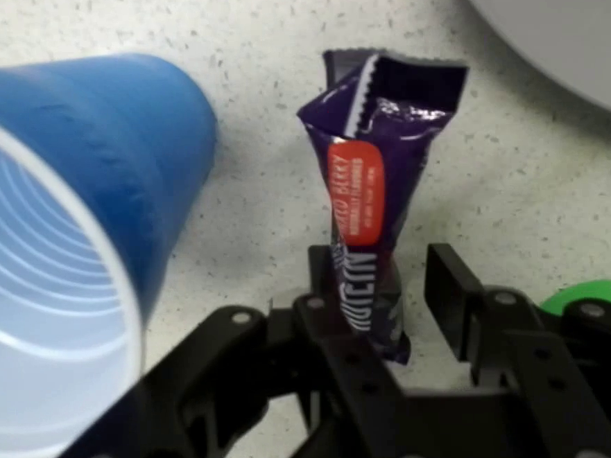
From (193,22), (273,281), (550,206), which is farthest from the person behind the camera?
(273,281)

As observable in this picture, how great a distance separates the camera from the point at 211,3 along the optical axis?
17.5 cm

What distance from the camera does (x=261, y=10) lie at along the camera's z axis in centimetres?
17.5

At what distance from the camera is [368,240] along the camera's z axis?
143 mm

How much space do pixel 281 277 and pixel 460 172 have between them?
0.089 metres

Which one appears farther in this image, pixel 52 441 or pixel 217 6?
pixel 217 6

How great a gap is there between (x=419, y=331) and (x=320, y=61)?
0.428 feet

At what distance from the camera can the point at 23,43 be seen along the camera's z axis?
0.617 ft

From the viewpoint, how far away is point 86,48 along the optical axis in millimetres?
187

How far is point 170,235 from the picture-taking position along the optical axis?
0.130 meters

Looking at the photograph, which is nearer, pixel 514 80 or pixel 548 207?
pixel 514 80

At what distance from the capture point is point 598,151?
18.8 centimetres

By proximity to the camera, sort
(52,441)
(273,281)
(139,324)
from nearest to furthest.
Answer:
(139,324), (52,441), (273,281)

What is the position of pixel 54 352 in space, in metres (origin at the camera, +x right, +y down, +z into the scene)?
(-0.072, 0.035, 0.142)

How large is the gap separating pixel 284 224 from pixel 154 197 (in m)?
0.105

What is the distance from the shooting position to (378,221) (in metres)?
0.139

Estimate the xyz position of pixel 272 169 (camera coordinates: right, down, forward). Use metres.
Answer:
(-0.014, -0.024, 0.204)

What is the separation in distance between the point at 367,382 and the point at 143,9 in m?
0.154

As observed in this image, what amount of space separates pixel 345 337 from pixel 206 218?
129 mm

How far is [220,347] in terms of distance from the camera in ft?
0.354

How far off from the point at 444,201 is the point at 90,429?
157 mm

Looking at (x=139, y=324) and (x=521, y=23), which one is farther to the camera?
(x=521, y=23)

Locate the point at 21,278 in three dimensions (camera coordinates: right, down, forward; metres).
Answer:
(-0.090, 0.016, 0.158)
